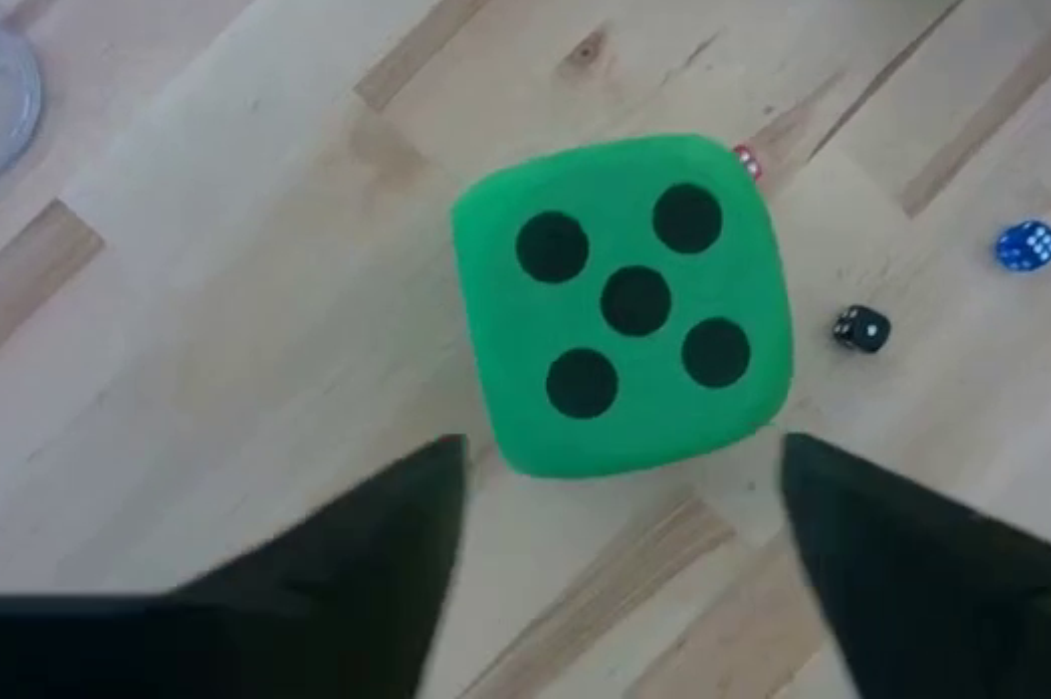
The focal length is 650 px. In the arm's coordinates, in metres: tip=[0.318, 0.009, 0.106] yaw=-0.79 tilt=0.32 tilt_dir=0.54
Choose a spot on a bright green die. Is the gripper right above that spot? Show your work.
Bright green die: at (621, 306)
Going straight down, the gripper lands at: (597, 417)
Gap right in the picture ≈ 0.005 m
Gap up in the picture ≈ 0.026 m
Picture right, in the arm's axes = (cos(yaw), sin(yaw)) = (cos(-0.79), sin(-0.79)) = (0.704, -0.710)
Picture up, in the arm's axes = (-sin(yaw), cos(yaw)) = (0.710, 0.704)
Move = gap right * picture right + gap up * picture up = 0.005 * (0.704, -0.710) + 0.026 * (0.710, 0.704) = (0.022, 0.015) m
Goal = tip + move = (0.318, 0.009) + (0.022, 0.015) = (0.340, 0.024) m
Distance to move = sqrt(0.022^2 + 0.015^2) = 0.027 m
Lined up (within 0.02 m)? 0.027 >= 0.02, so no
